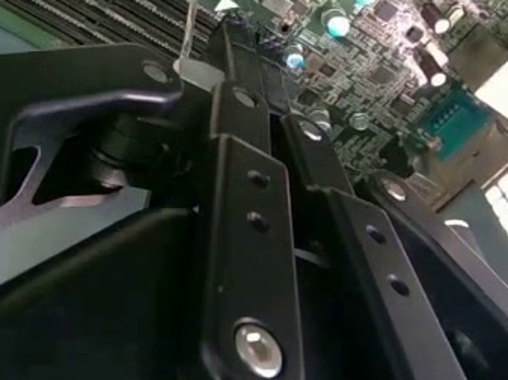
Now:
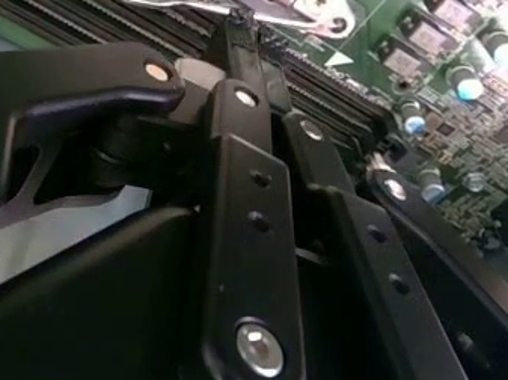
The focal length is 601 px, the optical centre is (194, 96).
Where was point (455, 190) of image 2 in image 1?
[344, 131]
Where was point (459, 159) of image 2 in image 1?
[343, 100]
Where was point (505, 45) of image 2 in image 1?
out of view
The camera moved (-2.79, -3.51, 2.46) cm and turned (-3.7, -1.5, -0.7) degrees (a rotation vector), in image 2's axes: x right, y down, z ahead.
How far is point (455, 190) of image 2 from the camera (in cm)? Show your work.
In image 1: (344, 131)
Lens distortion: small
With the camera's turn undone = (344, 131) rotated by (3.7, 1.5, 0.7) degrees = (360, 94)
Parallax in y = 94 - 190 = -96 px
Pixels from centre = 94 - 96 = -2 px
Depth = (focal length * move down - pixels from centre * move ahead) / parallax = (601 * (-3.51) - (-2) * 2.46) / (-96) = (-2109.51 - (-4.92)) / (-96) = -2104.59 / (-96) = 21.9 cm
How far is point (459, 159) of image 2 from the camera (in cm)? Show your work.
In image 1: (343, 100)
Lens distortion: small
With the camera's turn undone = (343, 100) rotated by (3.7, 1.5, 0.7) degrees = (360, 63)
Parallax in x = 360 - 459 = -99 px
Pixels from centre = 360 - 194 = 166 px
Depth = (focal length * move right - pixels from centre * move ahead) / parallax = (601 * (-2.79) - 166 * 2.46) / (-99) = (-1676.79 - 408.36) / (-99) = -2085.15 / (-99) = 21.1 cm
